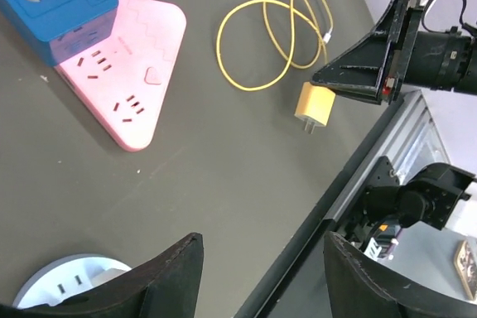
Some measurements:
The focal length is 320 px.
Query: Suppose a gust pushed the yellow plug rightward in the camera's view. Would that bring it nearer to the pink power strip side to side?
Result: no
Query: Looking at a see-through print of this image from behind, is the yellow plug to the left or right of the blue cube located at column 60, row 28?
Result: left
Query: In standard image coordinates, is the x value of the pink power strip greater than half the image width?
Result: no
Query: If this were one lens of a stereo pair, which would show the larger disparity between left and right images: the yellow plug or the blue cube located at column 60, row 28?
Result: the blue cube
